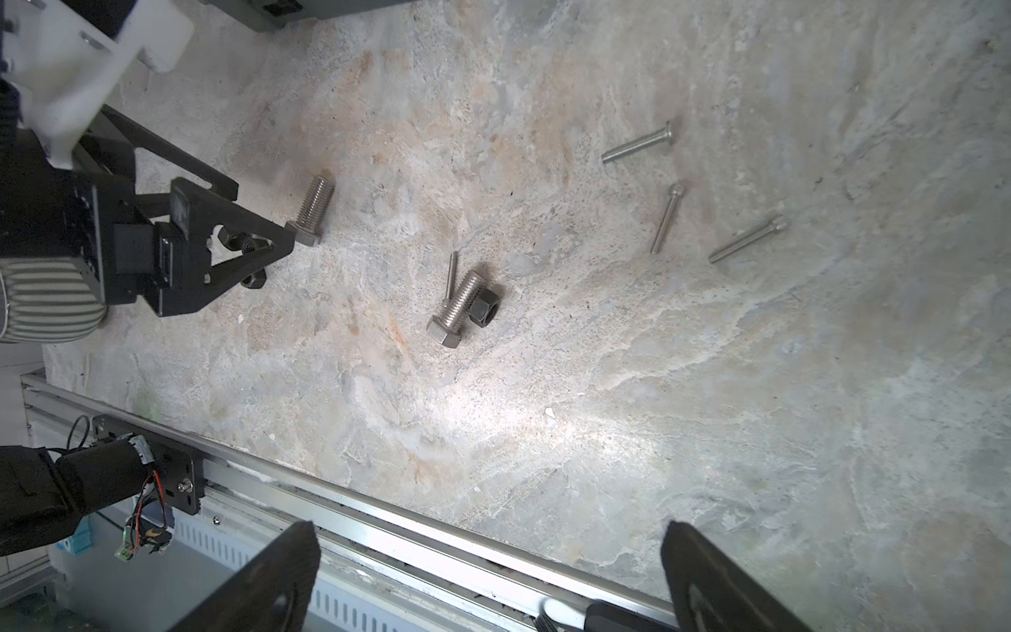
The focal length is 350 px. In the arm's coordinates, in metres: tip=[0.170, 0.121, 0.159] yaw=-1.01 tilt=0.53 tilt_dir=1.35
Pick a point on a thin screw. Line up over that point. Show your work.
Thin screw: at (451, 277)
Going straight down, the gripper lands at: (572, 398)
Error right in the image ≈ -0.085 m
Error up in the image ≈ 0.075 m
Image right, in the arm's axes = (cos(yaw), sin(yaw)) = (cos(-1.01), sin(-1.01)) = (0.532, -0.847)
Image up, in the arm's axes = (-sin(yaw), cos(yaw)) = (0.847, 0.532)
Move = error right · image right + error up · image up = -0.085 · (0.532, -0.847) + 0.075 · (0.847, 0.532) = (0.018, 0.112) m
Goal = tip + move = (0.170, 0.121) + (0.018, 0.112) = (0.188, 0.233) m
Distance to move = √(0.018² + 0.112²) = 0.113 m
Lined up already (within 0.02 m)? 0.113 ≥ 0.02, so no
